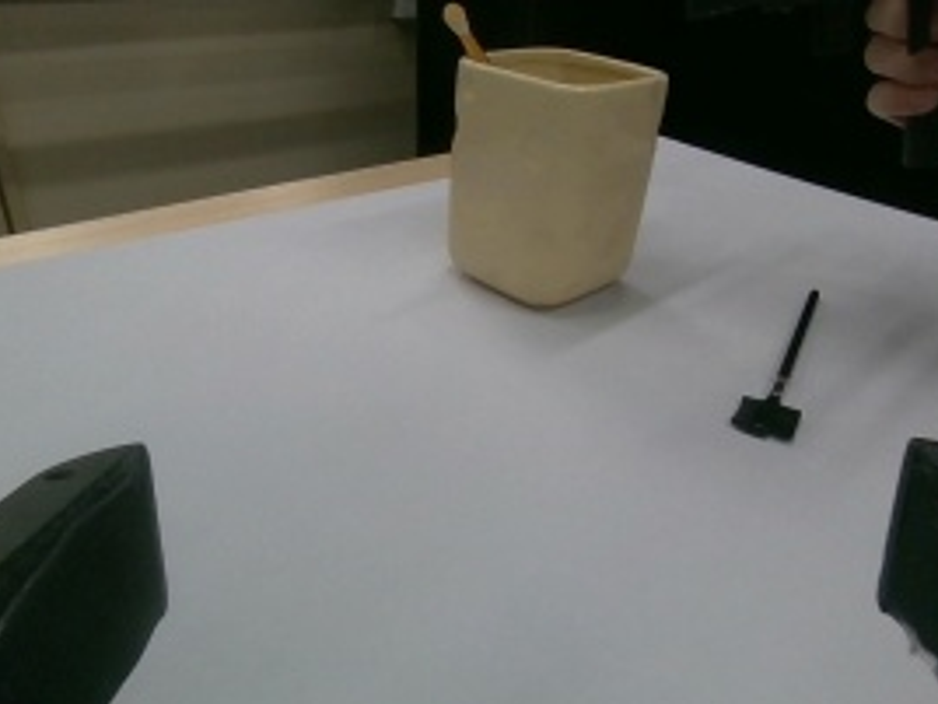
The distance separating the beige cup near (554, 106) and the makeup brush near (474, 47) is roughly six centimetres.
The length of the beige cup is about fourteen centimetres.
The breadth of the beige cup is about ten centimetres.
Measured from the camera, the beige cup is thirty-three centimetres away.
